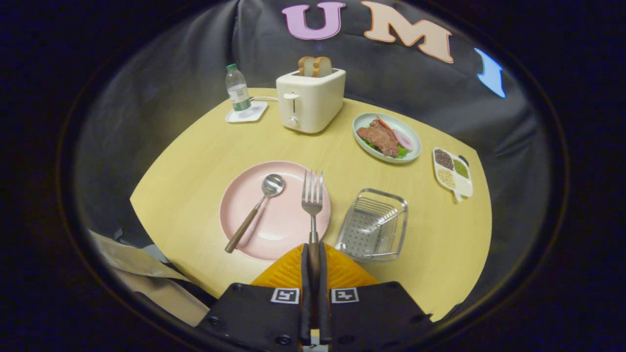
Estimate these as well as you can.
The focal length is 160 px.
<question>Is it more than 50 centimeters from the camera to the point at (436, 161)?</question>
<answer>No</answer>
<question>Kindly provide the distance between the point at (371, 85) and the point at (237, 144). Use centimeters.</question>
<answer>I'd say 53.7 centimeters.</answer>
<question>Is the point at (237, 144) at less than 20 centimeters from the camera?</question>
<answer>No</answer>
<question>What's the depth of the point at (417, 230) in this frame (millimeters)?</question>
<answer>Looks like 271 millimeters.</answer>
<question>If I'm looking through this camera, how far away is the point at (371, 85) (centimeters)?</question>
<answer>It's roughly 48.1 centimeters from the lens.</answer>
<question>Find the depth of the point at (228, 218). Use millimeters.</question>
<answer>Roughly 275 millimeters from the viewpoint.</answer>
